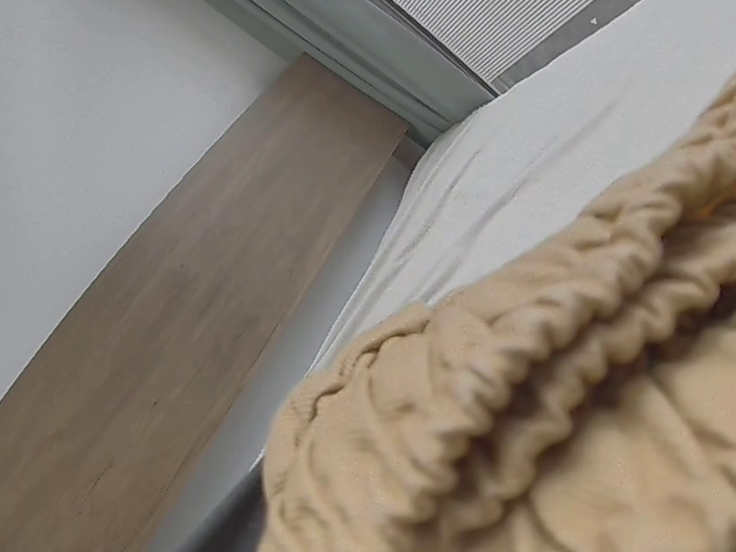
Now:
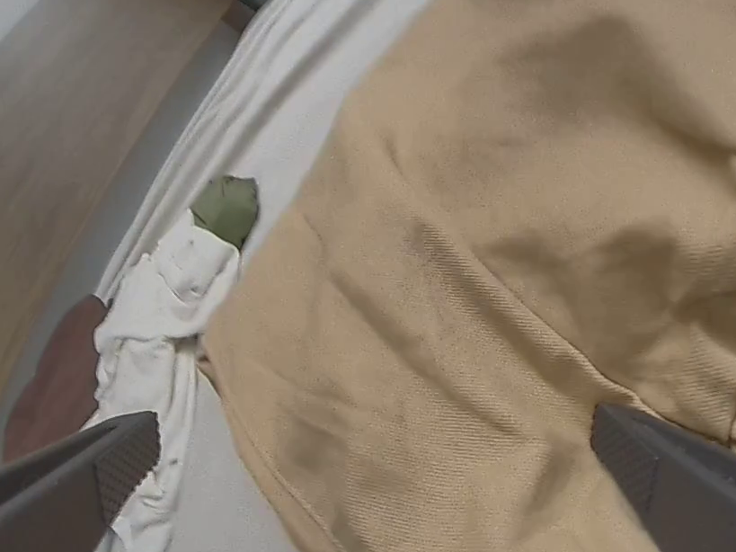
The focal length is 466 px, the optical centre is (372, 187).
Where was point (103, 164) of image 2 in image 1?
[285, 296]
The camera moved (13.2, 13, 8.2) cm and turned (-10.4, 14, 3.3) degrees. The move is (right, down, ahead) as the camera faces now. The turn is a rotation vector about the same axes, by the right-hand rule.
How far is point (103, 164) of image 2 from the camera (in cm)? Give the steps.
Match in image 1: (285, 296)
Lens distortion: too large to triangulate
Estimated depth ~ 91.1 cm
